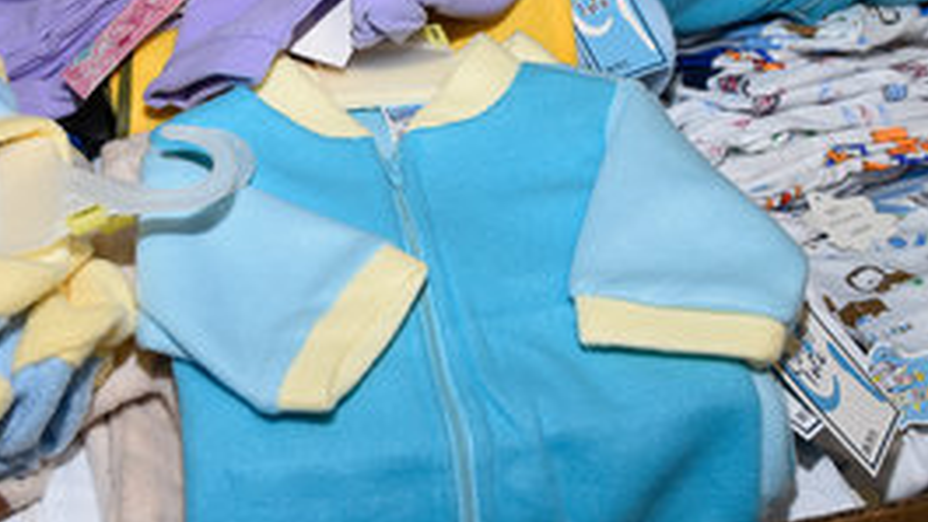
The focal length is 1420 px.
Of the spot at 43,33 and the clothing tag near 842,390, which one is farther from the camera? the spot at 43,33
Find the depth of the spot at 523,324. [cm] approx. 52 cm
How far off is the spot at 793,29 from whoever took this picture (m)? approx. 0.72 m
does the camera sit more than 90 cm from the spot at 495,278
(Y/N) N
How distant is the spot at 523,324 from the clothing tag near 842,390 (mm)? approx. 129 mm
